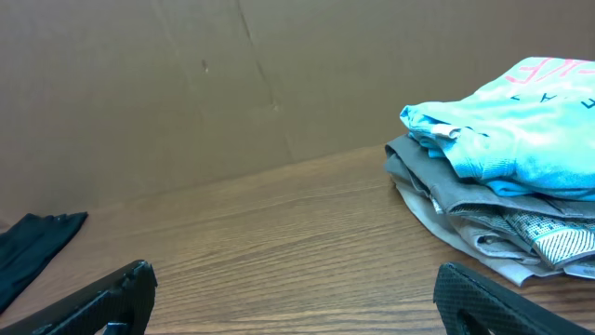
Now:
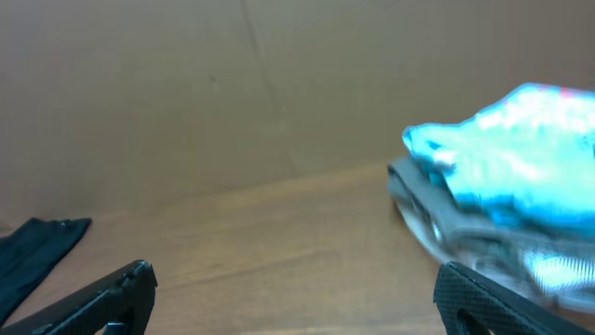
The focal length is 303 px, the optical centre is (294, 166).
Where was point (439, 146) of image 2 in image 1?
[437, 121]
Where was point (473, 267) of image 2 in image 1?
[475, 245]
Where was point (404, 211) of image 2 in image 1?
[403, 190]
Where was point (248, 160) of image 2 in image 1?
[243, 146]
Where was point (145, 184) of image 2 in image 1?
[140, 175]
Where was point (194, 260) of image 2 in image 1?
[190, 248]
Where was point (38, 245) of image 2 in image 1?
[34, 239]
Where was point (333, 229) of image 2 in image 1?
[331, 212]
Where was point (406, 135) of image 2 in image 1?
[404, 113]
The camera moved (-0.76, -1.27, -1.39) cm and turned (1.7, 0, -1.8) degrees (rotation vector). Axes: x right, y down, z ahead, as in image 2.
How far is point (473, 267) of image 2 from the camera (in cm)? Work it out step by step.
Same point in image 1: (475, 245)
Lens distortion: small
With the camera's turn undone = (475, 245) rotated by (-1.7, 0, 1.8) degrees = (474, 260)
Disparity in y = 260 − 267 = -7 px, too small to triangulate
Depth by eye ≈ 28.4 cm
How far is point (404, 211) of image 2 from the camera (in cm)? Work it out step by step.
Same point in image 1: (403, 190)
Lens distortion: small
With the camera's turn undone = (403, 190) rotated by (-1.7, 0, 1.8) degrees = (402, 202)
Disparity in y = 202 − 211 = -9 px, too small to triangulate
Depth by eye ≈ 42.2 cm
